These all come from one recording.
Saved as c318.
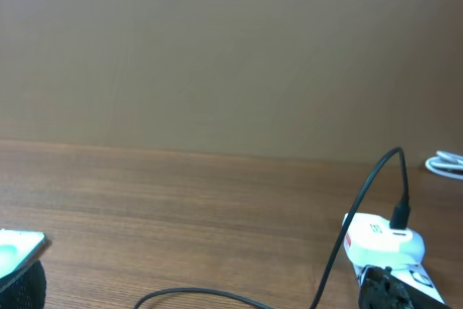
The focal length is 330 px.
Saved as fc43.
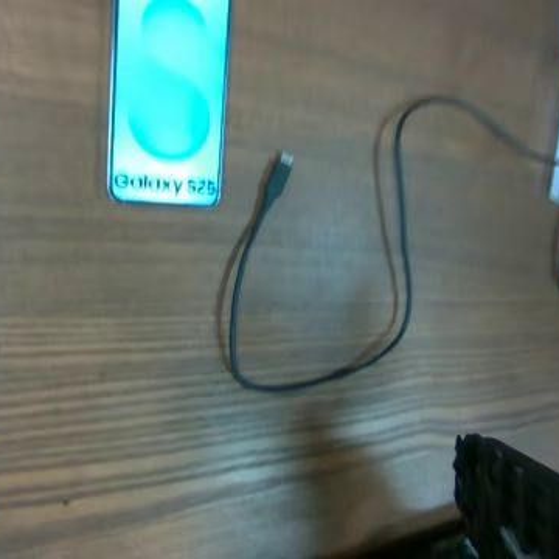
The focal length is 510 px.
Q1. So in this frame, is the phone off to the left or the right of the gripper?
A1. left

